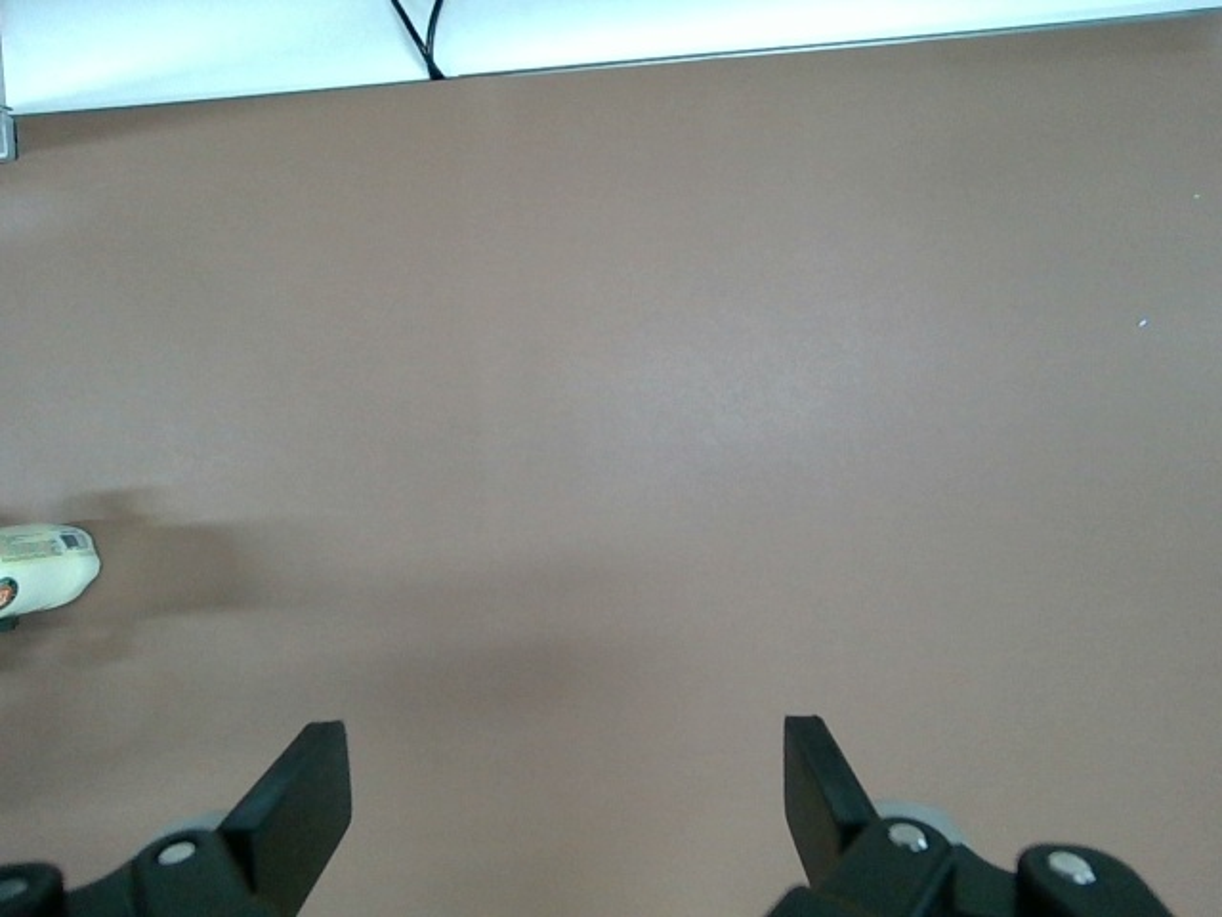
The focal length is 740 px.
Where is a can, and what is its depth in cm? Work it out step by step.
Position in the image: (42, 564)
Endpoints: (50, 524), (50, 608)
Apparent span = 608 - 524 = 84 px
Actual span ≈ 7.1 cm
Depth = focal length * actual span / apparent span = 740 * 7.1 / 84 = 62.5 cm
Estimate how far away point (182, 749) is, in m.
0.657
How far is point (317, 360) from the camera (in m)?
0.654
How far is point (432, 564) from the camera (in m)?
0.653
